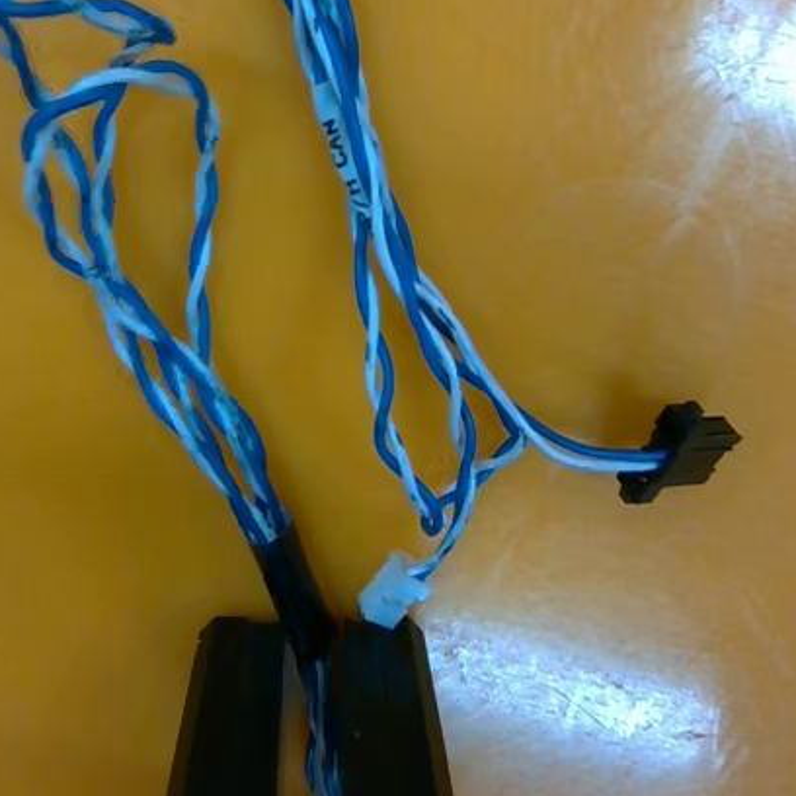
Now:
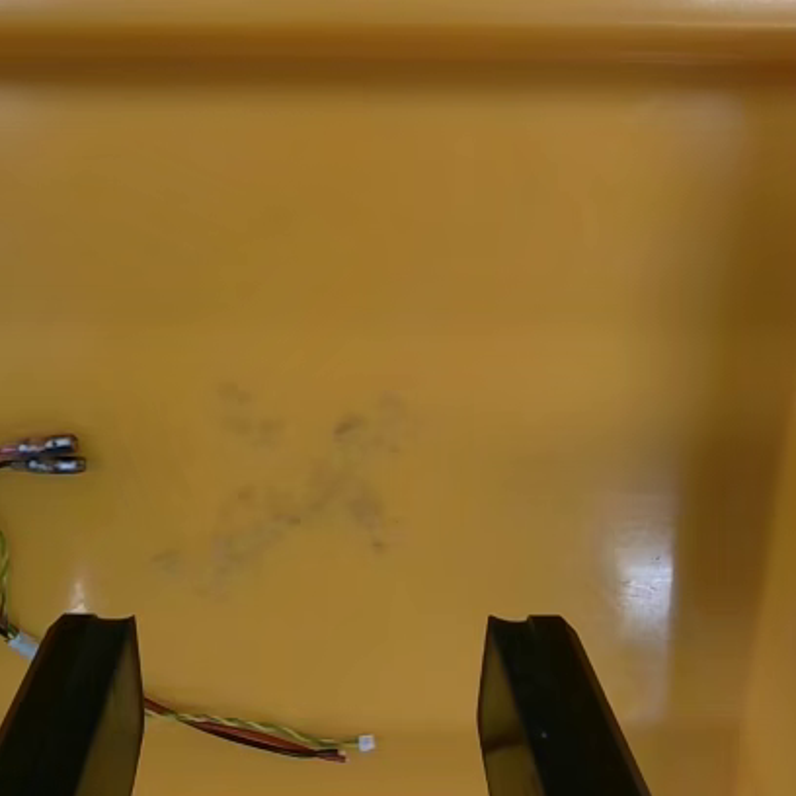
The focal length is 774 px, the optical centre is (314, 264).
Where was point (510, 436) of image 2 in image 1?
out of view
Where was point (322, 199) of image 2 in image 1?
out of view
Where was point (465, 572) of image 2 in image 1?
out of view
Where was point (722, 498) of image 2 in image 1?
out of view
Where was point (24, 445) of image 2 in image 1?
out of view
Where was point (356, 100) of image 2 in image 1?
out of view
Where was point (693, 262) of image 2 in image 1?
out of view
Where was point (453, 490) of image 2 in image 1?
out of view
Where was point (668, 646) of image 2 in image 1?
out of view
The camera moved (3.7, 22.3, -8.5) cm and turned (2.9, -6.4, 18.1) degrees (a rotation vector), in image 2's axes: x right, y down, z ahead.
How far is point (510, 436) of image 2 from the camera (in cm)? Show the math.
Match in image 1: out of view, so can't triangulate
Depth ≈ 23.9 cm
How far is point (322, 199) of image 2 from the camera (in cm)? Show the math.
Match in image 1: out of view, so can't triangulate
Depth ≈ 22.1 cm
